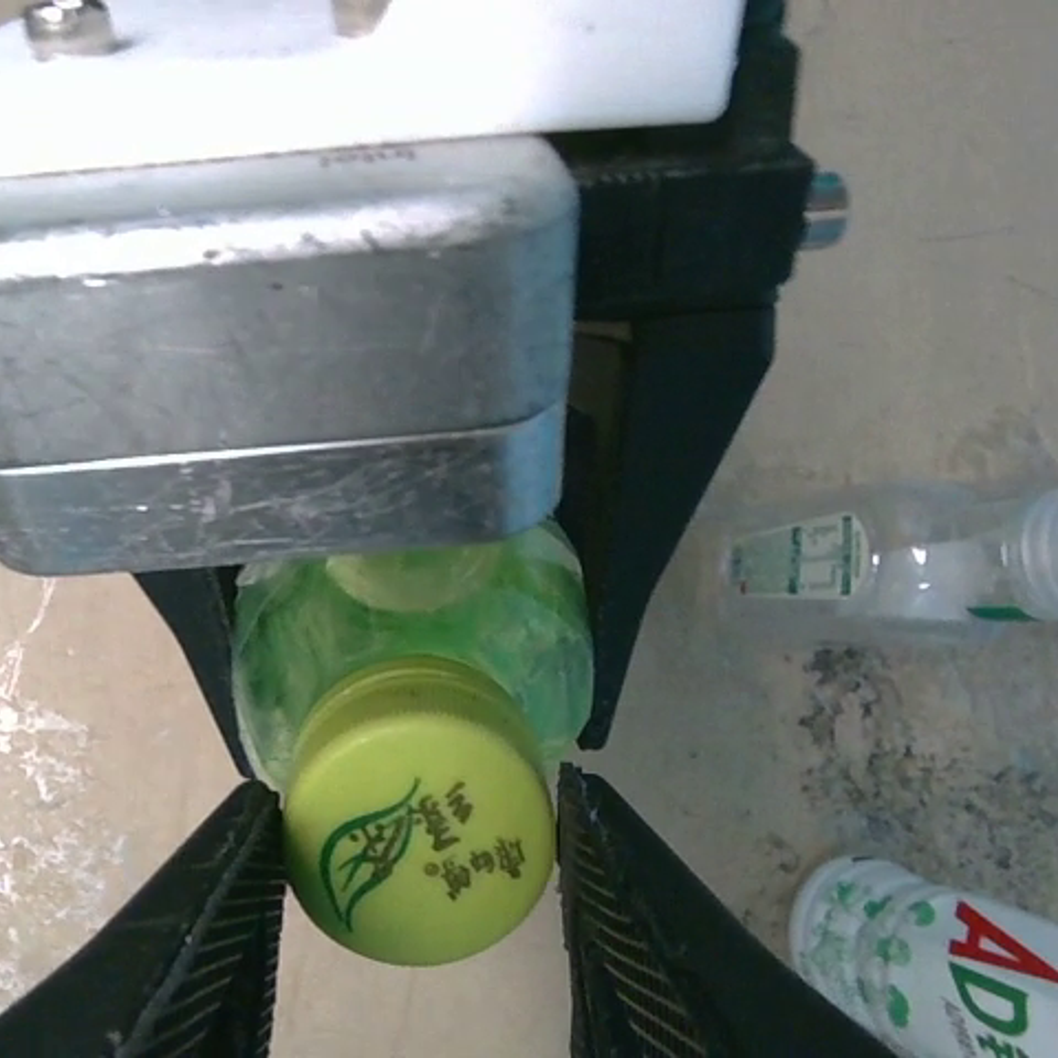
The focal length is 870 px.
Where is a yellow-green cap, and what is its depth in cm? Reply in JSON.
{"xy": [417, 810], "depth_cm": 8.8}
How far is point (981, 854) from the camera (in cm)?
40.6
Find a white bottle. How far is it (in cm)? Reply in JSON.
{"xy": [907, 563], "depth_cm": 28.9}
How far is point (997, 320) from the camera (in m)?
0.447
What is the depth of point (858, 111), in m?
0.439
